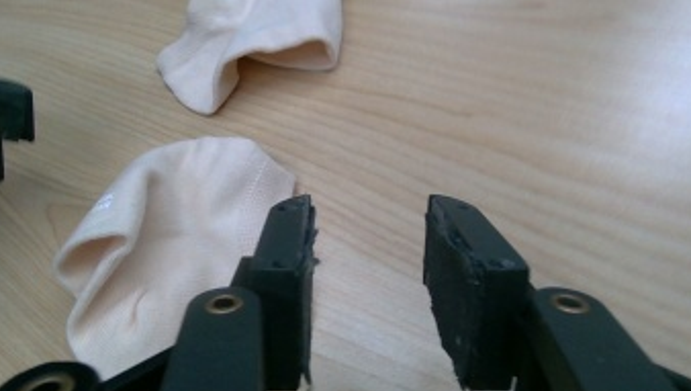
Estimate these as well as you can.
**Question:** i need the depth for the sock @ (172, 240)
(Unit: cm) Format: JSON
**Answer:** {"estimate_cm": 17.4}

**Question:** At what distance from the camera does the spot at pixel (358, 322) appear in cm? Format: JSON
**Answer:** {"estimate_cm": 14.5}

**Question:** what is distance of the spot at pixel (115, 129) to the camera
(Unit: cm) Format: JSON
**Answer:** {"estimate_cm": 22.6}

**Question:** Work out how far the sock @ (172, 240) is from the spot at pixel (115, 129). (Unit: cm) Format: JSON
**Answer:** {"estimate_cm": 8.9}

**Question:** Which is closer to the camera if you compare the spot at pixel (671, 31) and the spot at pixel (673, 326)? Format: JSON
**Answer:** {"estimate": "spot at pixel (673, 326)"}

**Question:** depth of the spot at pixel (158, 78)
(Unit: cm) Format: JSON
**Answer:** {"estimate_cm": 25.0}

